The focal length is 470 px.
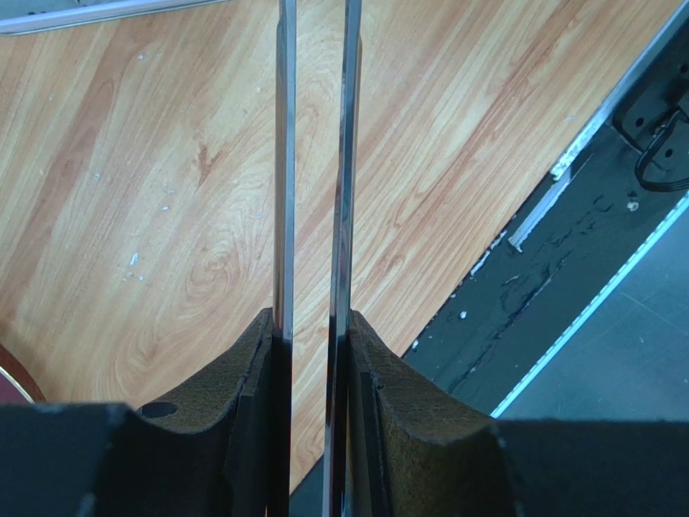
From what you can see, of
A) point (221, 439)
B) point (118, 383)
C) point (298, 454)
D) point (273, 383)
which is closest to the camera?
point (221, 439)

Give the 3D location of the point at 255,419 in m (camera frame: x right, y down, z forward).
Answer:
(-0.016, 0.030, 0.085)

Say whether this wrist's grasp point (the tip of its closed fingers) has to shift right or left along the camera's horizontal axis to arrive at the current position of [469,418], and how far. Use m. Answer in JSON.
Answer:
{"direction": "right", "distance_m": 0.030}

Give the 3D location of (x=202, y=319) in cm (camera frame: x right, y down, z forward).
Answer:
(-9.6, 4.1, 30.9)

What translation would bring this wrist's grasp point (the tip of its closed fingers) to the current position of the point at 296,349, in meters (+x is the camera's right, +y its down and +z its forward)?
(-0.025, 0.046, 0.193)

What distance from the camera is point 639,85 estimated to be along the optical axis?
31.8cm

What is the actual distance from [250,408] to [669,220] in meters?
0.410

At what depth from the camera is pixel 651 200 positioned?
364 millimetres

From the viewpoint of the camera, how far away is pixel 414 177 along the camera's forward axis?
30.7 centimetres

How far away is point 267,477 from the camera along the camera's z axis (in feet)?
0.372

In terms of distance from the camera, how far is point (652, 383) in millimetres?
473

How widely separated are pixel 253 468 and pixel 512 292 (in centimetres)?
32.1

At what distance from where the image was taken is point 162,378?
0.320 meters

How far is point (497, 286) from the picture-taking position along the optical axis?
365mm

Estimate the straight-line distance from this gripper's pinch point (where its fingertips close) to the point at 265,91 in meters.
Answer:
0.161

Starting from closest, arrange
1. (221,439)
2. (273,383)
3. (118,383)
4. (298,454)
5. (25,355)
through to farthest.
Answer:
(221,439)
(273,383)
(25,355)
(118,383)
(298,454)

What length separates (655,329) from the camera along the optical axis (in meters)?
0.437

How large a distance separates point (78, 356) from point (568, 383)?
40.8 cm

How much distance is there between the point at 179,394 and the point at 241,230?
0.710 feet

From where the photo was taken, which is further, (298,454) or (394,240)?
(298,454)

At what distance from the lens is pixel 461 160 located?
31.2cm

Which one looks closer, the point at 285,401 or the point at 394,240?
the point at 285,401

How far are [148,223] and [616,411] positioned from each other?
0.471 metres

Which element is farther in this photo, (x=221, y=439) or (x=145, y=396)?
(x=145, y=396)

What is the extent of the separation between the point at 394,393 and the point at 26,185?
0.251 metres

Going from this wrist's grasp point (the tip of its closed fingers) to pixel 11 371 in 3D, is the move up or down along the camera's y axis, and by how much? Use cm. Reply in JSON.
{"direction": "down", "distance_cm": 4.7}

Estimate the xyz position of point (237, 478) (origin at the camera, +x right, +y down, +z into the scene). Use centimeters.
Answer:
(-1.6, 3.3, 6.9)
